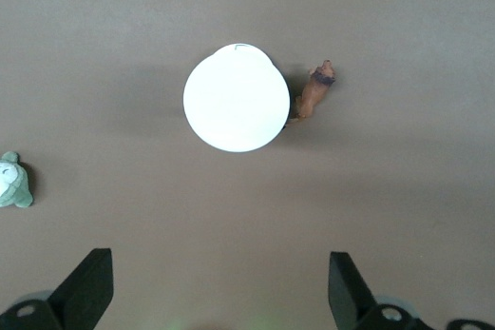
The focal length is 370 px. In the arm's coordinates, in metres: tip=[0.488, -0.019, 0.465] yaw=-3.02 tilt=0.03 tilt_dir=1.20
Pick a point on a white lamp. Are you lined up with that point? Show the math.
White lamp: at (236, 100)
Where the gripper would land: (241, 139)
Error right in the picture ≈ 0.000 m
Error up in the picture ≈ 0.071 m
Picture right, in the arm's axes = (cos(yaw), sin(yaw)) = (cos(-3.02), sin(-3.02)) = (-0.993, -0.121)
Picture up, in the arm's axes = (-sin(yaw), cos(yaw)) = (0.121, -0.993)
Move = error right · picture right + error up · picture up = 0.000 · (-0.993, -0.121) + 0.071 · (0.121, -0.993) = (0.009, -0.071) m
New position = tip + move = (0.488, -0.019) + (0.009, -0.071) = (0.497, -0.090) m
Length of the move = √(0.009² + (-0.071)²) = 0.072 m
Lined up (within 0.02 m)? 0.072 ≥ 0.02, so no
